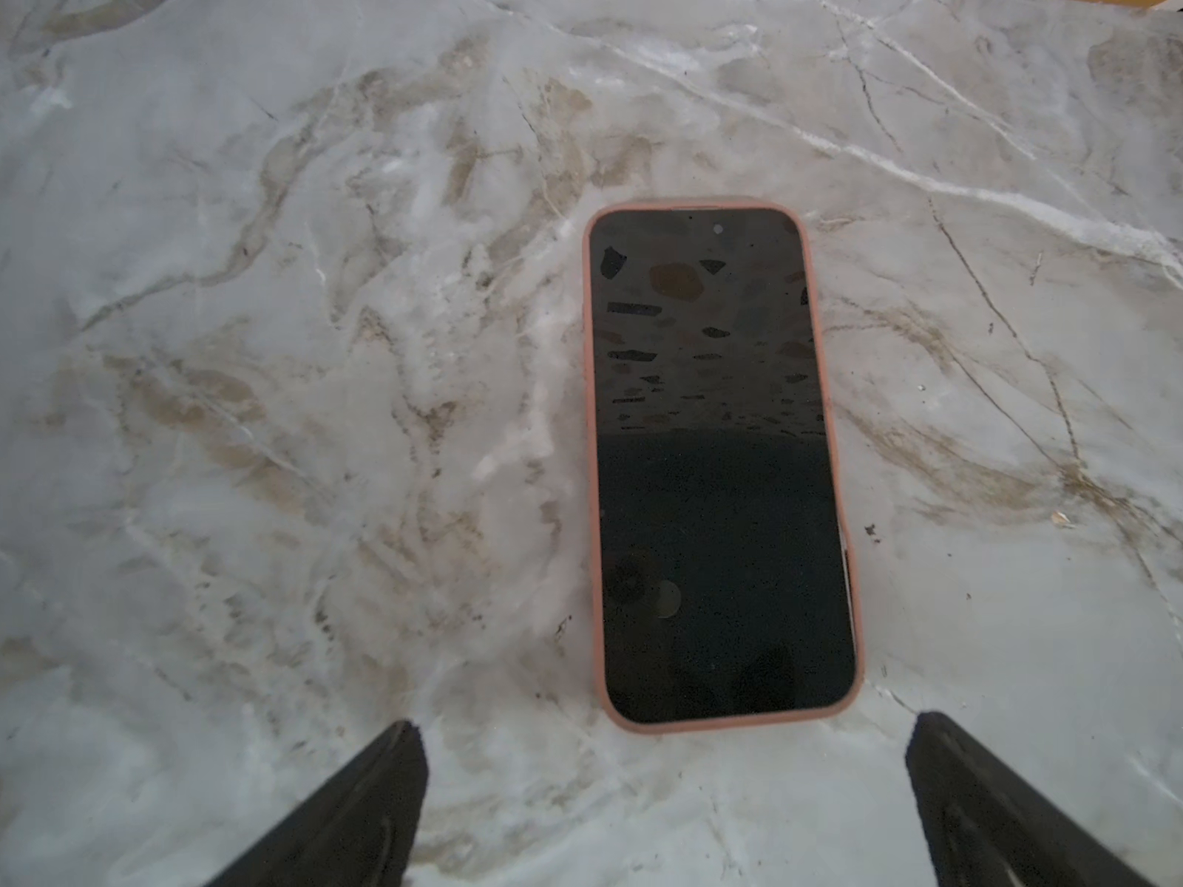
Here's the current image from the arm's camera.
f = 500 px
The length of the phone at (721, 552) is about 15.0 cm.
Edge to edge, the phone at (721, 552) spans 7.4 cm.
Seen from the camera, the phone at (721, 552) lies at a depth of 14.4 cm.
